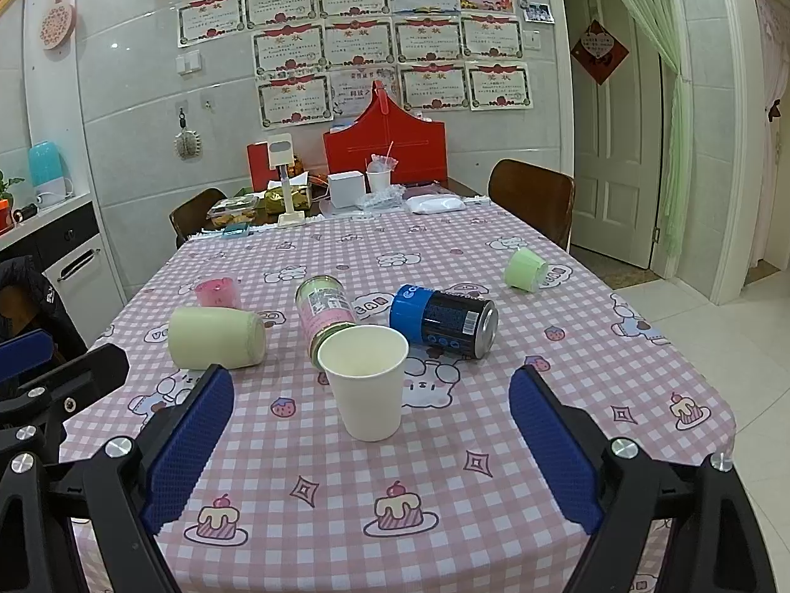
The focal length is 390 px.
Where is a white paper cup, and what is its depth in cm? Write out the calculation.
Position in the image: (359, 358)
Edges: (327, 378), (402, 386)
Span in the image = sqrt((402 - 327)**2 + (386 - 378)**2) = 75 px
Actual span ~ 6.0 cm
Depth = focal length * actual span / span in the image = 390 * 6.0 / 75 = 31.2 cm
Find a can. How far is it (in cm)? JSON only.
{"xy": [459, 325], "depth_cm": 39.4}
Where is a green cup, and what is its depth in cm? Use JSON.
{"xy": [525, 268], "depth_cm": 51.6}
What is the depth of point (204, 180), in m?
1.435
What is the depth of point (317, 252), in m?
0.778
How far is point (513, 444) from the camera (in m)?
0.294
